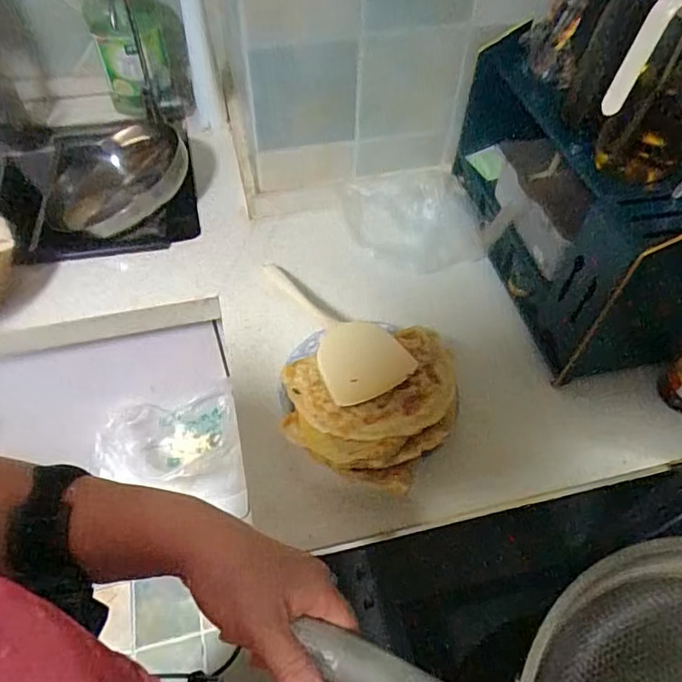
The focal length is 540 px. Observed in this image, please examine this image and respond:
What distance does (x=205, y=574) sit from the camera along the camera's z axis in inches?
12.76

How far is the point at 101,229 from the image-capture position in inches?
31.57

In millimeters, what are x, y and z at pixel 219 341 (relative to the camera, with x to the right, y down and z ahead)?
(-189, 1, 835)

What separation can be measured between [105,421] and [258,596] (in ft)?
2.355

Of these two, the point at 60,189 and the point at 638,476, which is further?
the point at 60,189

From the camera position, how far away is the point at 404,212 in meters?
0.825

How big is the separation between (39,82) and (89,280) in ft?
2.279

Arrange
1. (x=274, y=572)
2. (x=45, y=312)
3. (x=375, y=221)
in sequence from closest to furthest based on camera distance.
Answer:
1. (x=274, y=572)
2. (x=45, y=312)
3. (x=375, y=221)

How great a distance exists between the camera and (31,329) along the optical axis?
72.8 centimetres

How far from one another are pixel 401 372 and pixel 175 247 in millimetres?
447

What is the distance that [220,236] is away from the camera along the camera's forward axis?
2.724 feet

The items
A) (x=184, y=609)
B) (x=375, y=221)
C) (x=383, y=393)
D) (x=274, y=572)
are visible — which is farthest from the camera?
(x=184, y=609)

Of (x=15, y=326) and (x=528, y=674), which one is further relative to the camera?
(x=15, y=326)

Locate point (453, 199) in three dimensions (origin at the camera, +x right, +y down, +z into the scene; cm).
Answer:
(17.1, -21.5, 81.3)

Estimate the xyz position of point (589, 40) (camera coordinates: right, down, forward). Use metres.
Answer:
(0.266, -0.321, 0.575)

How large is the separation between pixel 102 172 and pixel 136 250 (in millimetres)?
204

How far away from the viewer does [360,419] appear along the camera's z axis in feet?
1.797

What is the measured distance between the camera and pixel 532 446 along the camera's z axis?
629 mm

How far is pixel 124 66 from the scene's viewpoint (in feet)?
3.188

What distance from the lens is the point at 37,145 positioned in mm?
972

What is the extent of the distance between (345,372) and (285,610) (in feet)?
0.934

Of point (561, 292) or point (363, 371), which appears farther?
point (561, 292)

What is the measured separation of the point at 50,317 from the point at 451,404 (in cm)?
53.6
